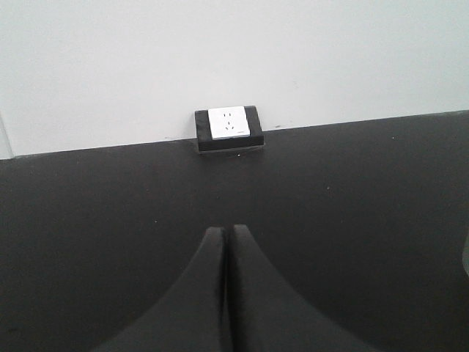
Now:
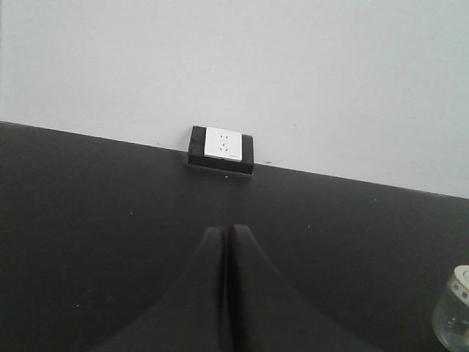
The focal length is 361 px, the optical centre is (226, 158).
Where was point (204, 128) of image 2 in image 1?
[206, 111]
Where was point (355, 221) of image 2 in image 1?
[374, 168]
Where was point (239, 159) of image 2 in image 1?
[247, 133]
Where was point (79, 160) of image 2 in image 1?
[96, 178]
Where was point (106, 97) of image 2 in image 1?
[104, 107]
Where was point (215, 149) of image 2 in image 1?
[222, 129]
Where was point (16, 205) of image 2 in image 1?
[50, 242]
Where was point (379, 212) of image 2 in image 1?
[398, 150]
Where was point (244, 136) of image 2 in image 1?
[247, 108]
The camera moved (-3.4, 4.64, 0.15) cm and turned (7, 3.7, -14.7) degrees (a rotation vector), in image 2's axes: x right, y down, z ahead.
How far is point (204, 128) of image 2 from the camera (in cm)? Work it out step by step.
Same point in image 1: (206, 111)
Lens distortion: small
Without the rotation = (206, 111) rotated by (-7, -3.7, 14.7) degrees = (190, 148)
Shift in y = 148 - 128 = 20 px
Pixels from centre = 148 - 158 = -10 px
Depth = (focal length * move down - pixels from centre * move ahead) / shift = (361 * 4.64 - (-10) * 0.15) / 20 = (1675.04 - (-1.5)) / 20 = 1676.54 / 20 = 83.8 cm
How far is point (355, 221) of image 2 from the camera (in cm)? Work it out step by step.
Same point in image 1: (374, 168)
Lens distortion: small
Without the rotation = (374, 168) rotated by (-7, -3.7, 14.7) degrees = (337, 246)
Shift in y = 246 - 221 = 25 px
Pixels from centre = 246 - 158 = 88 px
Depth = (focal length * move down - pixels from centre * move ahead) / shift = (361 * 4.64 - 88 * 0.15) / 25 = (1675.04 - 13.2) / 25 = 1661.84 / 25 = 66.5 cm
